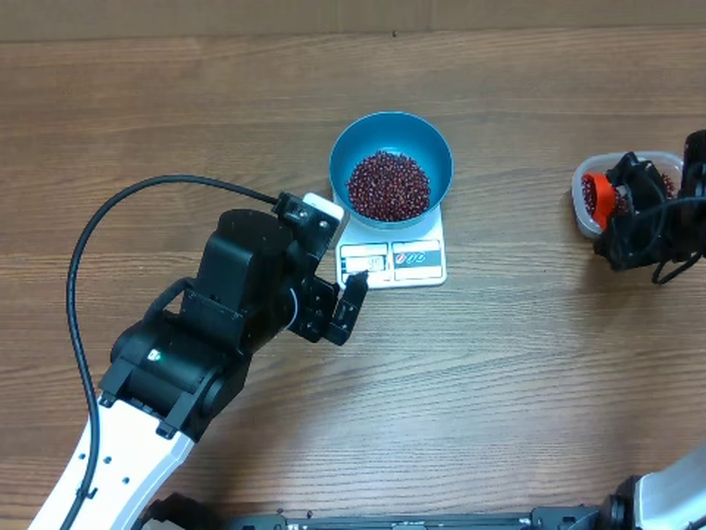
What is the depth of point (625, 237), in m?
0.790
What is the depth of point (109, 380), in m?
0.457
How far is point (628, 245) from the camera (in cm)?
79.0
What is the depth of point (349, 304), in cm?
62.3
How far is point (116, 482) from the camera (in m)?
0.432
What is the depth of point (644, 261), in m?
0.794
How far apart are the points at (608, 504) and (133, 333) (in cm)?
53.1
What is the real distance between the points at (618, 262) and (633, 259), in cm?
1.9
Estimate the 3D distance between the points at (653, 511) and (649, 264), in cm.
28.8
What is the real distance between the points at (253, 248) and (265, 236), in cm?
2.3
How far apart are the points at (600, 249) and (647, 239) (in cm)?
11.6
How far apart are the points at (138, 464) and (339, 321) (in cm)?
24.4
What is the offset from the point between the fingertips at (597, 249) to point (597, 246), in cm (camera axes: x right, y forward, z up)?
-0.3, -0.8, 0.4
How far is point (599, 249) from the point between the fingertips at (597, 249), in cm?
1.0
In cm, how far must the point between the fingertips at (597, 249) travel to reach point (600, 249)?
1.4
